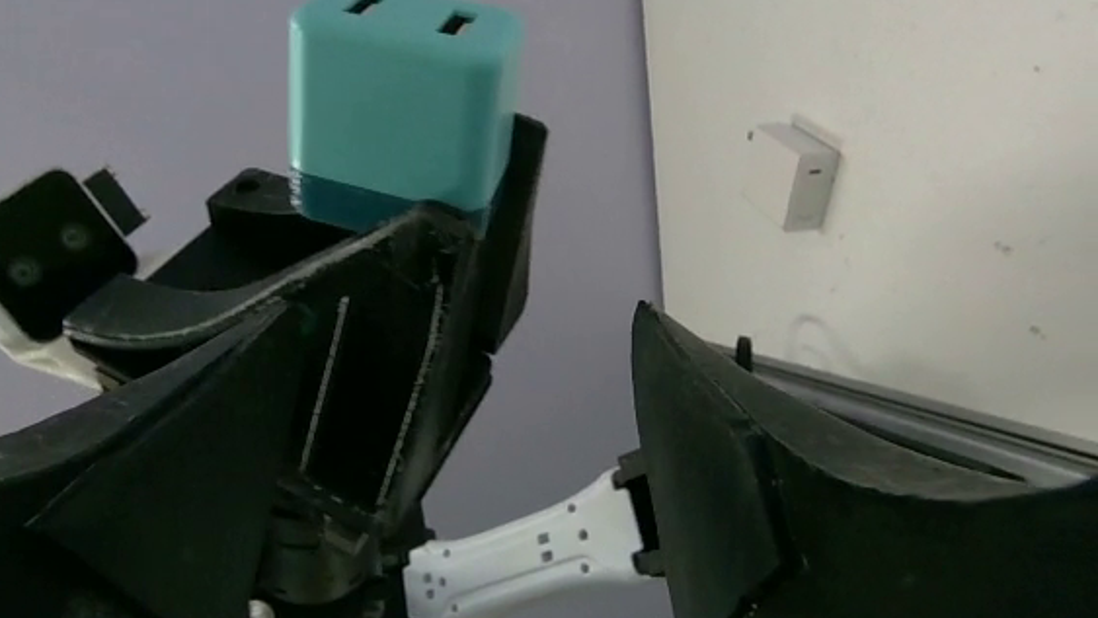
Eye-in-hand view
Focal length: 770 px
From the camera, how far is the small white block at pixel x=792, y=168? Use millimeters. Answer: 482 mm
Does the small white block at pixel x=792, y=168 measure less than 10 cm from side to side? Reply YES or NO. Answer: YES
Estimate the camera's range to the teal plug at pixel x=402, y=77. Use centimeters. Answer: 13.6 cm
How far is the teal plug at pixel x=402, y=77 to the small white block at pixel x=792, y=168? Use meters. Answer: 0.403 m
